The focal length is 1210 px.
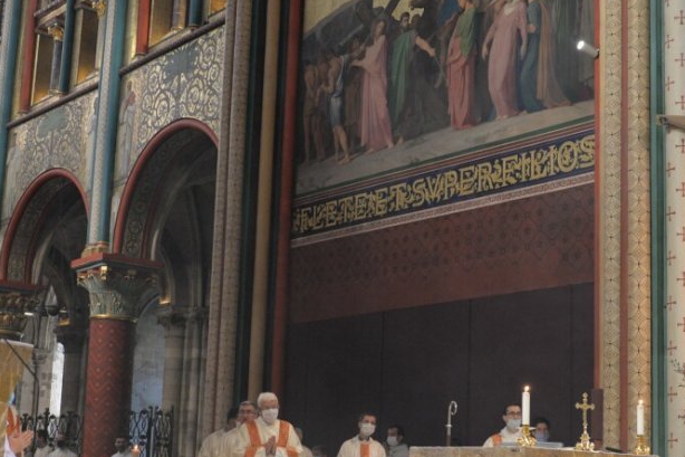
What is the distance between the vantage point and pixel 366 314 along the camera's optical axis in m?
12.5

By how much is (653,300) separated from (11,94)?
1394 cm

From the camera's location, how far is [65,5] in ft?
63.4

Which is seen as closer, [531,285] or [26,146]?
[531,285]

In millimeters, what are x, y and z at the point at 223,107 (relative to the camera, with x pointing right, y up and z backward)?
(-1352, 1366, -13967)

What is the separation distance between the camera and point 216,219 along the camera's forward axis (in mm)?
13912

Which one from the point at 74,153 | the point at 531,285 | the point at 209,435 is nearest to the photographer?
the point at 531,285

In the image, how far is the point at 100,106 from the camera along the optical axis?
1748 cm

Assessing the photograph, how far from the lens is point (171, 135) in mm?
16020

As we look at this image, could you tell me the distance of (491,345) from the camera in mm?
10963

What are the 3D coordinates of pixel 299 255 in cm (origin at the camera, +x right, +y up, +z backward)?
(-48, -30, -1354)

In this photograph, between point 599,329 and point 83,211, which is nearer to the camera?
point 599,329

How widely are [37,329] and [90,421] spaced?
6605 mm

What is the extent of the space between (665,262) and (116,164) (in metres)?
9.78

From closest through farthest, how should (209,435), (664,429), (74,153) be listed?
1. (664,429)
2. (209,435)
3. (74,153)

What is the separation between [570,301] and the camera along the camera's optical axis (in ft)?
33.7

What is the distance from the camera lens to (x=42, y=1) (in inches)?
797

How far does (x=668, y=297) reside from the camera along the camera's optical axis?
29.7ft

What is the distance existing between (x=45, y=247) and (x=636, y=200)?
43.2 ft

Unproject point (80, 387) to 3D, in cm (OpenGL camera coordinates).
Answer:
(-533, -323, -2462)

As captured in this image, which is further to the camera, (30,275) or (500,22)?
(30,275)

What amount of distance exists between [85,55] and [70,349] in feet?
25.7

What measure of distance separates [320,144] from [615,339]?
517 centimetres
